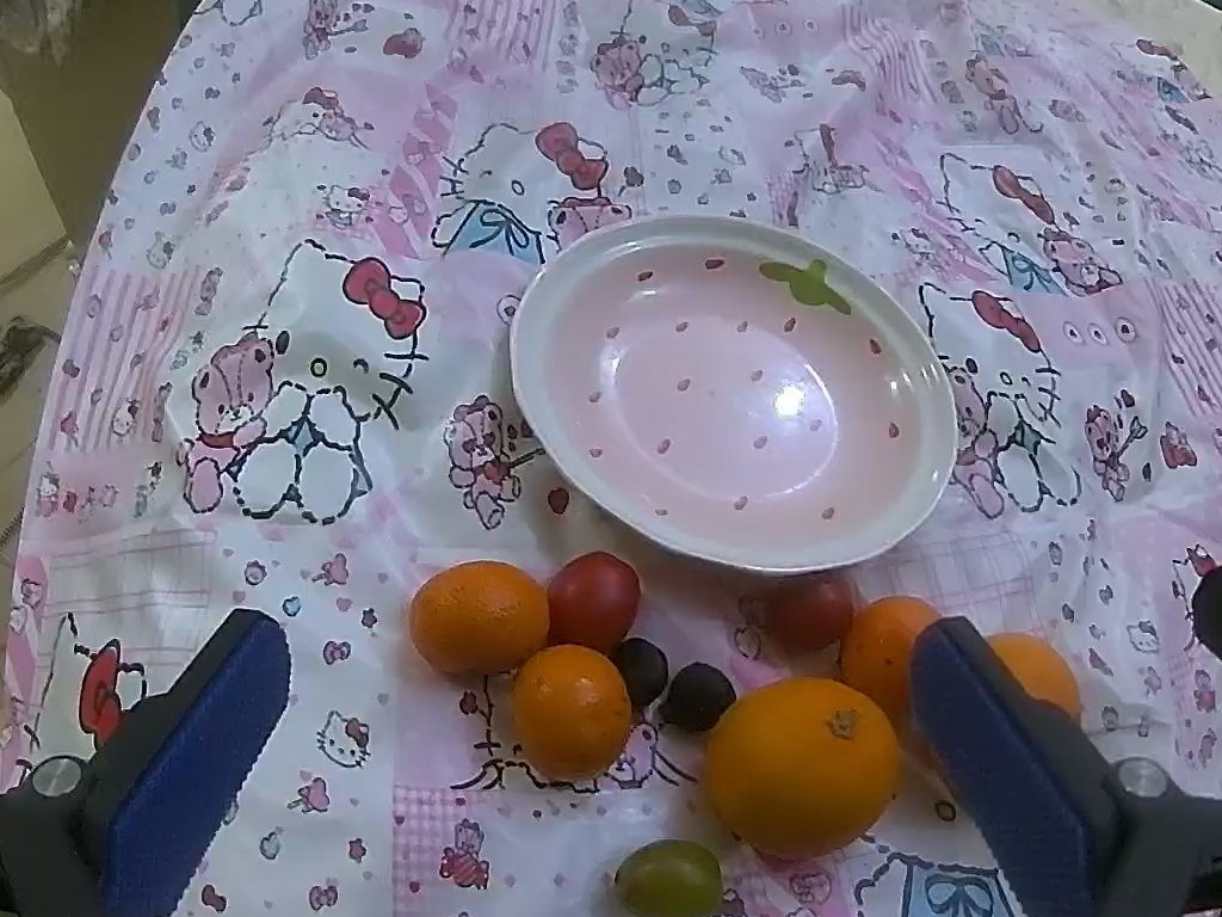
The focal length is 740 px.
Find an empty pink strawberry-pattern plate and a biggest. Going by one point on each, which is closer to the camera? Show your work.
Empty pink strawberry-pattern plate: at (732, 397), depth ≈ 33.1 cm
Biggest: at (803, 767), depth ≈ 19.0 cm
Depths: 19.0 < 33.1
Closer to the camera: biggest
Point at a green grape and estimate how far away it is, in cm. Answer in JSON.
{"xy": [672, 880], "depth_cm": 18.1}
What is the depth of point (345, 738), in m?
0.208
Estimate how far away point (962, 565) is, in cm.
27.7
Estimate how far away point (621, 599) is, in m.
0.241
